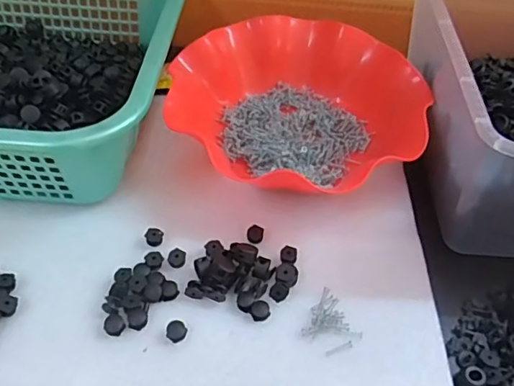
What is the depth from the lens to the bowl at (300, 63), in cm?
48.5
